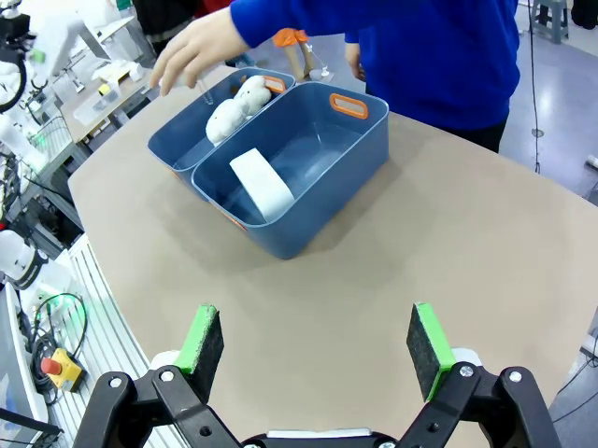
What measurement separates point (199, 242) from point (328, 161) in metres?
0.256

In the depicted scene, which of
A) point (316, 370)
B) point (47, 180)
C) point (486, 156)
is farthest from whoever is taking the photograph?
point (47, 180)

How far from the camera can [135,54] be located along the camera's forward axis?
135.08 inches

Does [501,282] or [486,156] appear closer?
[501,282]

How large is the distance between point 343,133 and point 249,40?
0.832 ft

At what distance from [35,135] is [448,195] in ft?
8.305

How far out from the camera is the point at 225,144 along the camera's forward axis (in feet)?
1.728

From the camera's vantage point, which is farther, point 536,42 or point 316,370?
point 536,42

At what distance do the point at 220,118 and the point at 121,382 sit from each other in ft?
1.938

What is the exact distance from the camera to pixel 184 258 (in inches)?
21.36

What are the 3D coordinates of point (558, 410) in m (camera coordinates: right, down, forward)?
(0.918, 0.640, 0.820)

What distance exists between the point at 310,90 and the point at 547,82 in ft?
7.252

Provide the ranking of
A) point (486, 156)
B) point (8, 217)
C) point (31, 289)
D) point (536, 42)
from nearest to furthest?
1. point (486, 156)
2. point (31, 289)
3. point (8, 217)
4. point (536, 42)

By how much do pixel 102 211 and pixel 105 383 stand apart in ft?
2.443

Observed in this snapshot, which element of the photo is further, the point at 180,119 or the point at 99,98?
the point at 99,98

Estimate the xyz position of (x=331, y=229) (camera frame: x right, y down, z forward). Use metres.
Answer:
(0.045, -0.002, 0.490)

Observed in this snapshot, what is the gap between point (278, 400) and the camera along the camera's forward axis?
37.0 centimetres

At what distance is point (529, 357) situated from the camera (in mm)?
307

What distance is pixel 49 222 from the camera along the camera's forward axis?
189.1cm

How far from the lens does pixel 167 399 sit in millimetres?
84

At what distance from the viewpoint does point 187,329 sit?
0.456 meters

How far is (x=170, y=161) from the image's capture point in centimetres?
68.1

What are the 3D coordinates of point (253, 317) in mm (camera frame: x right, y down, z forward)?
(-63, 118, 445)
